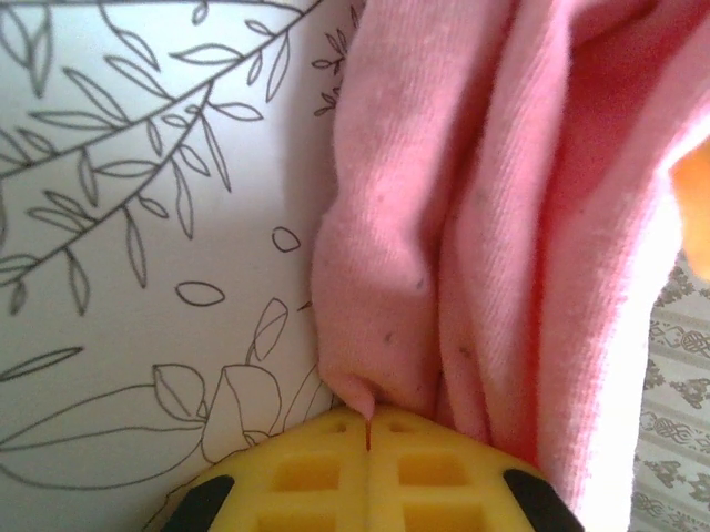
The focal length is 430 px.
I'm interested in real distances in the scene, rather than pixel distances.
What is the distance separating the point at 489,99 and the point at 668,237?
0.031 meters

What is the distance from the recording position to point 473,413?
0.076 m

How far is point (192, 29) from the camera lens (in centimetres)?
4.8

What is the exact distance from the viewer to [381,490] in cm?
6.0

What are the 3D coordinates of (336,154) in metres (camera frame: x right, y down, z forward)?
(-0.003, -0.017, 0.067)

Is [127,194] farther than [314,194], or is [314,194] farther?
[314,194]

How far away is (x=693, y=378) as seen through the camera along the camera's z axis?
573 mm

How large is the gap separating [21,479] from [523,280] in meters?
0.067

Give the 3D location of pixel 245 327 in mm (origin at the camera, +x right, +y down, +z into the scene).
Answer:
(-17, 9, 65)

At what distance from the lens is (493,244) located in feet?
0.210

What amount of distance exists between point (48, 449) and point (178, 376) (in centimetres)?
1.6

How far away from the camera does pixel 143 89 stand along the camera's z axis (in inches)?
1.81

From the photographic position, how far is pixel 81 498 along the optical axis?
5.1cm

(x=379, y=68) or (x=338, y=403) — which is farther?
(x=338, y=403)

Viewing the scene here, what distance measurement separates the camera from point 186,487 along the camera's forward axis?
0.208ft

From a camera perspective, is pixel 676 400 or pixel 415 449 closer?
pixel 415 449

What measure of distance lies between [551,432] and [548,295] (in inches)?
0.81

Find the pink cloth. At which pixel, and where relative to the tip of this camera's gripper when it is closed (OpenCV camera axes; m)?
(444, 223), offset (0.013, -0.042, -0.020)
